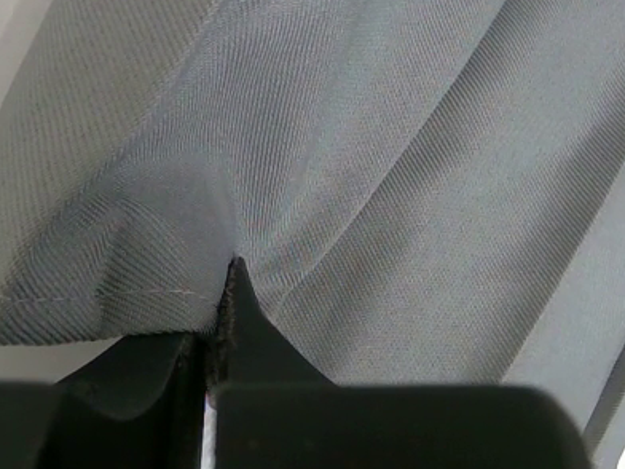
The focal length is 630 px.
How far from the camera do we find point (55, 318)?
0.347 ft

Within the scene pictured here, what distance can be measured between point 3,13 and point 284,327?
98 millimetres

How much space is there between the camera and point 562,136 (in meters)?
0.212

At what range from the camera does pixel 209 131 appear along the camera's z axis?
0.125 meters

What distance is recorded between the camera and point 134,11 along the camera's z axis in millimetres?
110

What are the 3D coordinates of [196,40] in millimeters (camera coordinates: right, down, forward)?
(-21, -36, 112)

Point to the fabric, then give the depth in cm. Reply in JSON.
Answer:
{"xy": [402, 82], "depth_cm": 16.4}

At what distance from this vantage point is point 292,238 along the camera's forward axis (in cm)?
15.2

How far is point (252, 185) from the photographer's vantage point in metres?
0.138

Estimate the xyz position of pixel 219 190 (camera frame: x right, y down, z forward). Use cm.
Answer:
(-2.0, -0.9, 13.0)

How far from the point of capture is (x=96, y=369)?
8.2 cm

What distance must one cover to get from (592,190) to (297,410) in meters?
0.219

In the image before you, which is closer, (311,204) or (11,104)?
(11,104)

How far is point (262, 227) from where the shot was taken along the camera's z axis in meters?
0.143

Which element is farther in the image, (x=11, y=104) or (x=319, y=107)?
(x=319, y=107)

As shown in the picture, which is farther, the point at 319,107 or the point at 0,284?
the point at 319,107

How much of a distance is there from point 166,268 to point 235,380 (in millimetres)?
42

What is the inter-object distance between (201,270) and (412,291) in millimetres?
80
